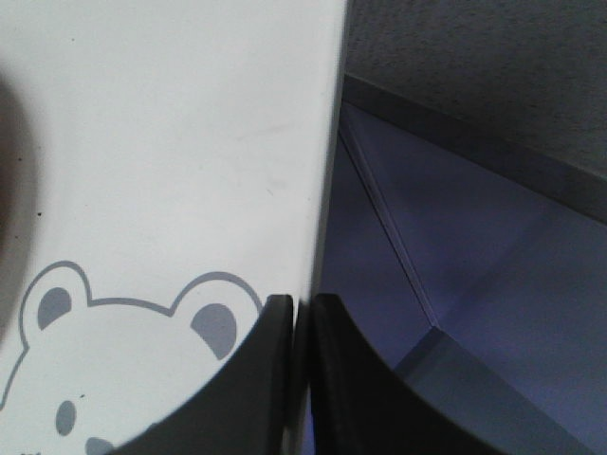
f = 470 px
less depth (the surface at (248, 423) vs the surface at (299, 277)): the surface at (248, 423)
viewer distance to the surface at (23, 60): 8.2 inches
the surface at (248, 391) z distance from camera: 2.9 inches
depth to the surface at (530, 63): 14.2 inches
